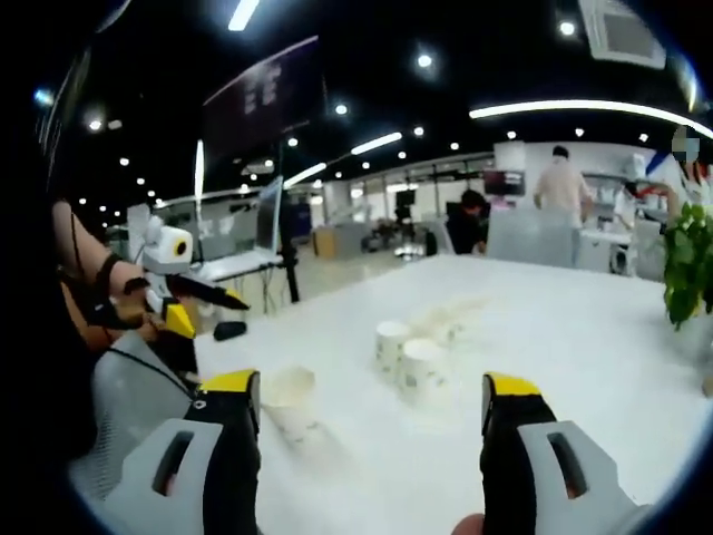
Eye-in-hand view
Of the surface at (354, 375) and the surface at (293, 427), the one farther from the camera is the surface at (354, 375).
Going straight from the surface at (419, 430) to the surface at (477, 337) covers 25.6cm.
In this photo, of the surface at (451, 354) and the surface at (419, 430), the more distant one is the surface at (451, 354).
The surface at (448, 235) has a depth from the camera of 211.8cm.
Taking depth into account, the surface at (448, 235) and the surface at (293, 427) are 215.0cm apart.
